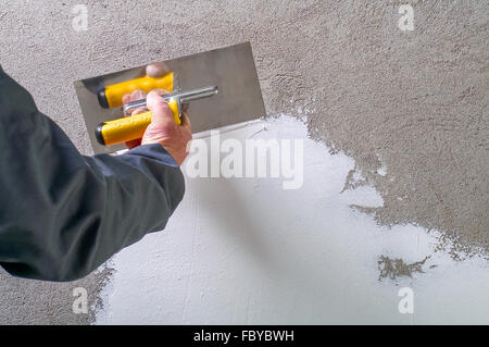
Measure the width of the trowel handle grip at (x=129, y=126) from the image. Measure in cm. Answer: I'd put it at 3.3cm.
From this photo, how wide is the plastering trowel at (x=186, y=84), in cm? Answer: Around 11.7cm across.
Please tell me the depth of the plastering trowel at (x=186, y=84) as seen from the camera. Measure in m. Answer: Somewhere near 0.889m.
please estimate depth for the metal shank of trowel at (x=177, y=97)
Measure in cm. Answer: The camera is 82.8cm from the metal shank of trowel at (x=177, y=97).
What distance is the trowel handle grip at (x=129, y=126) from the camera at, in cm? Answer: Somewhere near 81.6cm.
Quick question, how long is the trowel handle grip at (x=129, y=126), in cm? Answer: Roughly 12.1cm at its longest.
